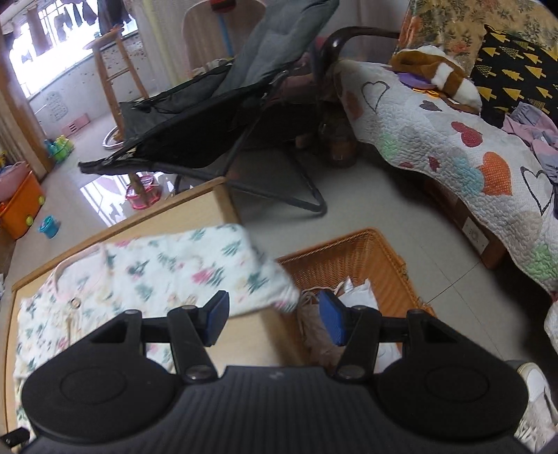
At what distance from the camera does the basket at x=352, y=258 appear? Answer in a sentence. The distance between the camera and the basket at x=352, y=258 comes out to 67.3 cm.
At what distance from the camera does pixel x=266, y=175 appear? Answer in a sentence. From the viewpoint of this photo, pixel x=266, y=175 is 112.4 cm away.
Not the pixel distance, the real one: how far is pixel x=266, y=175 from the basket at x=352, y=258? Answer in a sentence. The segment joining pixel x=266, y=175 and the basket at x=352, y=258 has a length of 60.9 cm.
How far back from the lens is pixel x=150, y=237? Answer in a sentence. The camera is separated from pixel x=150, y=237 by 32.0 cm.
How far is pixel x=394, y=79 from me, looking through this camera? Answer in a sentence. In camera coordinates, pixel x=394, y=79 has a depth of 71.0 cm.
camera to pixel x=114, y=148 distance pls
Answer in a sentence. Looking through the camera, pixel x=114, y=148 is about 178.6 cm away.
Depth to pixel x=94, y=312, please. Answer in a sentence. By my estimate, pixel x=94, y=312 is 25.3 cm from the camera.
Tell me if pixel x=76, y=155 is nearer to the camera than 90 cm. no
